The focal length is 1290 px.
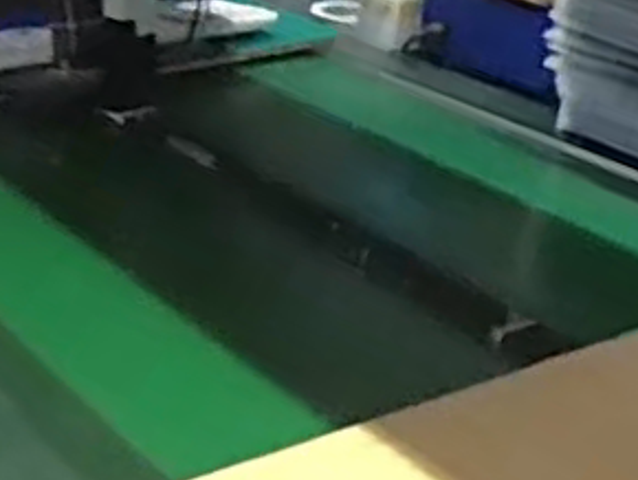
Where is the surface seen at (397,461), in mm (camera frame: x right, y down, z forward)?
(45, 129, 758)

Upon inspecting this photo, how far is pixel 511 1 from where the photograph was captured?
1.477 meters

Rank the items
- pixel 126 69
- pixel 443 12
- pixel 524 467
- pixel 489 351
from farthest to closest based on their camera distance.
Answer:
pixel 443 12 → pixel 126 69 → pixel 489 351 → pixel 524 467

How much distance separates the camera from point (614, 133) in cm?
131.6

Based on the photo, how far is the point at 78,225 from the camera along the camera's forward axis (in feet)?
5.004

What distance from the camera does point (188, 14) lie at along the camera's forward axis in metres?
1.463

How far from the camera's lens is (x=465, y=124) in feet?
4.816

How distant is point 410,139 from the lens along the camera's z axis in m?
1.572

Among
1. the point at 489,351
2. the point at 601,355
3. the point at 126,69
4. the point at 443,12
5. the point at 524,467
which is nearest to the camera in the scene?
the point at 524,467

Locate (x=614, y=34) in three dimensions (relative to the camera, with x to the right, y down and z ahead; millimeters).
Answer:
(286, -200, 1287)

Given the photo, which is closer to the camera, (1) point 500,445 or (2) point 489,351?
(1) point 500,445

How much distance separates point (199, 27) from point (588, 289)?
529 mm

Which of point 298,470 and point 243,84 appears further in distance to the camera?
point 243,84

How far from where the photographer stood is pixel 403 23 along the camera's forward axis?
163.5 cm

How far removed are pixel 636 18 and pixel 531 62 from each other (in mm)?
150

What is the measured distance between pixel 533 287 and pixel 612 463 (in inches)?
27.70

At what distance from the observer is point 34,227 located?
143.2 cm

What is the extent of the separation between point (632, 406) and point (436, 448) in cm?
12.4

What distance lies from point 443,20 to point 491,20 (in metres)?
0.093

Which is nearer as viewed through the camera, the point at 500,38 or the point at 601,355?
the point at 601,355

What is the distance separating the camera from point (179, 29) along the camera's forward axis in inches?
57.31

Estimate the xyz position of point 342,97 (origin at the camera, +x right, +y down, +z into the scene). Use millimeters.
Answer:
(31, -192, 1761)

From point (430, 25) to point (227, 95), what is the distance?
26.8 centimetres
